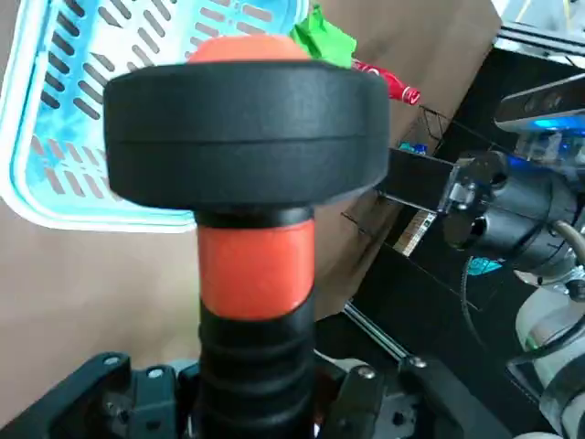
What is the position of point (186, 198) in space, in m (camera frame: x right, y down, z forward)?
(-0.022, -0.005, 0.072)

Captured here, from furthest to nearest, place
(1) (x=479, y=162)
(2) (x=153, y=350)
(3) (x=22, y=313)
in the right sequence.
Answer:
(2) (x=153, y=350) > (3) (x=22, y=313) > (1) (x=479, y=162)

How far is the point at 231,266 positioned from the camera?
0.292 feet

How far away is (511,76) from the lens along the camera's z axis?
3.522ft

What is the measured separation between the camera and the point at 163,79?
0.220 feet

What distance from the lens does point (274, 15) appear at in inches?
15.37

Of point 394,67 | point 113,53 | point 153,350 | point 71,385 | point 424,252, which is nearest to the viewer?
point 71,385

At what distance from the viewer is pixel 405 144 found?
1083mm

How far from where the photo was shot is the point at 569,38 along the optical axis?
987 millimetres

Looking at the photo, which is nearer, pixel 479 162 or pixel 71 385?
pixel 71 385

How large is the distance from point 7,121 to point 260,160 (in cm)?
28.8

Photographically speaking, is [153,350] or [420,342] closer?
[153,350]

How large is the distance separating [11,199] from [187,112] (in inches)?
12.08

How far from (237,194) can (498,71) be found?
1.304 meters

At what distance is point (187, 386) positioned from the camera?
4.49 inches

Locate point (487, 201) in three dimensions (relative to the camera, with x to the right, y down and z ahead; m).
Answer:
(0.140, -0.017, 0.255)

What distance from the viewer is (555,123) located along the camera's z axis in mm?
242

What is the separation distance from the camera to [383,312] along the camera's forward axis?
4.658 ft

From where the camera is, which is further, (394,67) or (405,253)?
(405,253)

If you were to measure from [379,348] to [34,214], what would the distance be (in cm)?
134.2

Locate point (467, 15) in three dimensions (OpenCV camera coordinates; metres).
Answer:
(0.467, -0.564, 0.945)

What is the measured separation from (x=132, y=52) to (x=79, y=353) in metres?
0.538

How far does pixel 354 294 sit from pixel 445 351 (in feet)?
1.350
